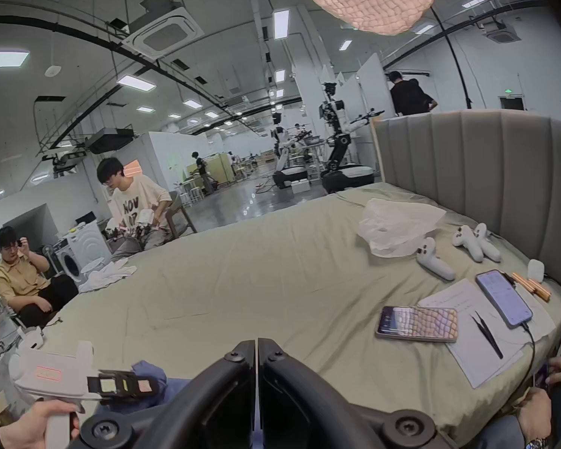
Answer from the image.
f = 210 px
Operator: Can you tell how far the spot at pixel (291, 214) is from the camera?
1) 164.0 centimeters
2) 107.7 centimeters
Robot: 2)
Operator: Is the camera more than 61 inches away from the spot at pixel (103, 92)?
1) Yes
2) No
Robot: 1)
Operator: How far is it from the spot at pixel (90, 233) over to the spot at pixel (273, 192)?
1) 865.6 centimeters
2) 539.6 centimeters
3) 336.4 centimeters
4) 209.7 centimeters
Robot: 3)
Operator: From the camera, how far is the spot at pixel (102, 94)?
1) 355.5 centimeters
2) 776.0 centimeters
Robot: 1)
